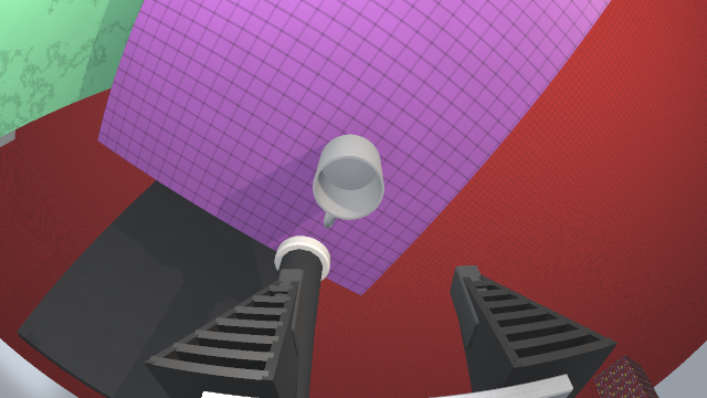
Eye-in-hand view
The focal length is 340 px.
Prompt: How do I get my jaws over to point (229, 9)? Need all three directions.
Response: left by 165 mm / up by 123 mm / forward by 345 mm

Prompt: Give the straight-line distance between the mug at (348, 179) and the tool tip.
Response: around 356 mm

Prompt: does the tool need to go right to center on point (415, 185)
Return a boolean.
Response: true

